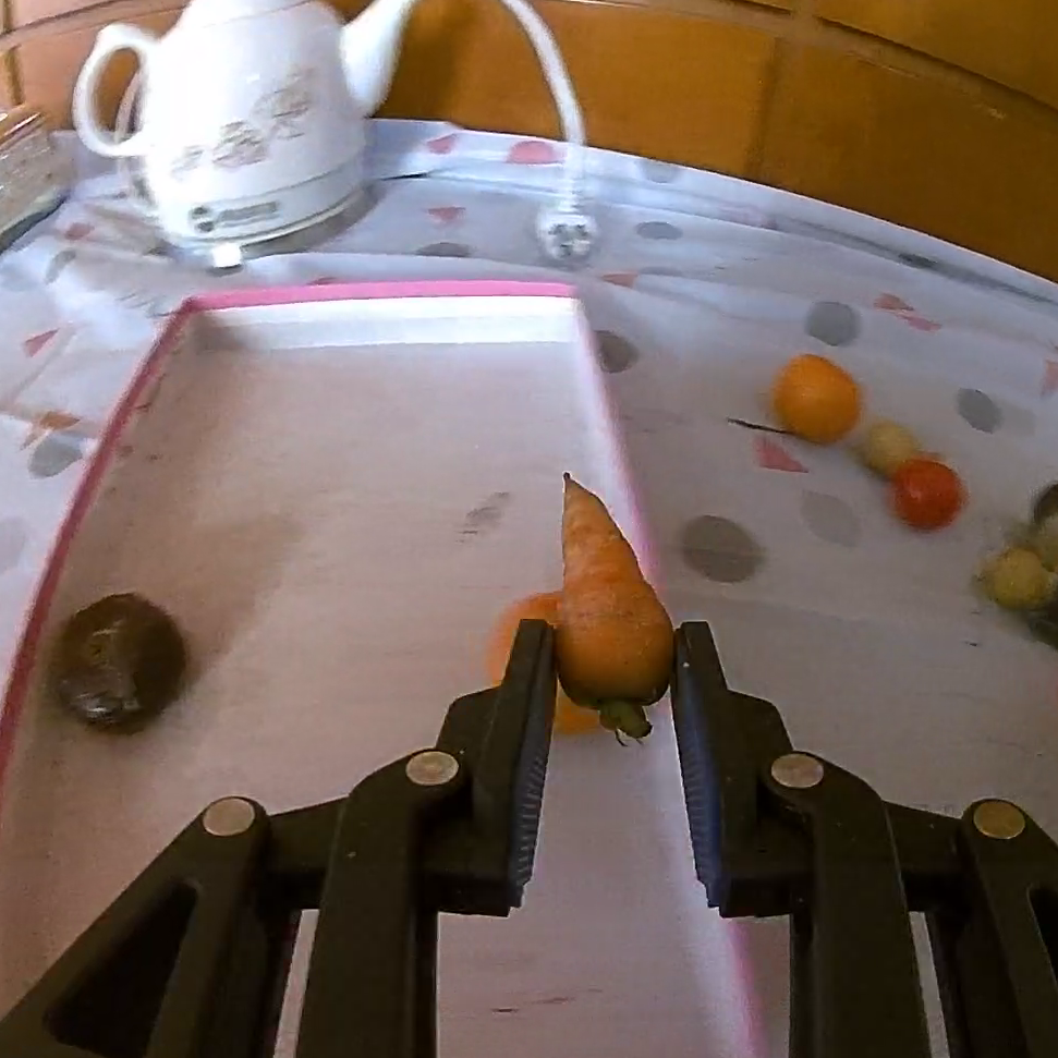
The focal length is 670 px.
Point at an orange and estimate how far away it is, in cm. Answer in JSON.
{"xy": [817, 399], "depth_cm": 27.5}
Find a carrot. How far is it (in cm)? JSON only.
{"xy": [617, 635], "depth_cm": 11.2}
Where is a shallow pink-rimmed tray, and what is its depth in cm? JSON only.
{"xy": [327, 473], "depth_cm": 23.3}
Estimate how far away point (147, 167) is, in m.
0.306
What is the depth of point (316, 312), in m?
0.278
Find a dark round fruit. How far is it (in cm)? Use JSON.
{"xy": [121, 649], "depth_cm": 14.5}
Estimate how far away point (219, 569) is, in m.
0.195
